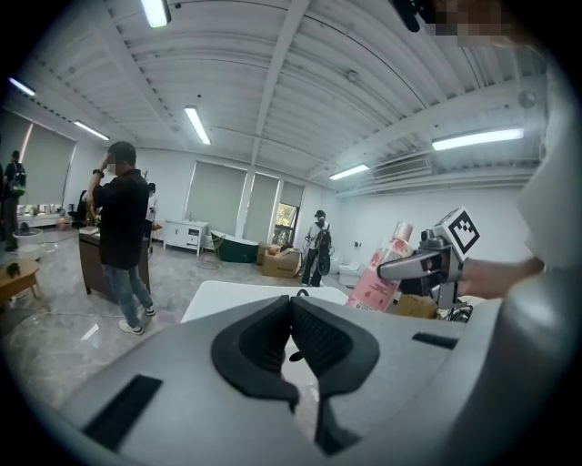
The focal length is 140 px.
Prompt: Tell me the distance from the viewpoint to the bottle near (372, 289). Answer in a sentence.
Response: That's 0.19 metres.

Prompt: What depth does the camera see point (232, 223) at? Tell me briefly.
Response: 3.82 metres.

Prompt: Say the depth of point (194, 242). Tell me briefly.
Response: Roughly 3.00 metres.

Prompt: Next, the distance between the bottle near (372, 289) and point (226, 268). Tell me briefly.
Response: Approximately 3.13 metres.

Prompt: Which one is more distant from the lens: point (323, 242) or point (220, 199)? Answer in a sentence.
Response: Point (220, 199) is further.

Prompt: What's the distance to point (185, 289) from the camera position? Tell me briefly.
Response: About 1.66 metres from the camera.

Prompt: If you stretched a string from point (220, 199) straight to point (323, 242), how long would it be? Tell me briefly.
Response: Somewhere around 3.03 metres.

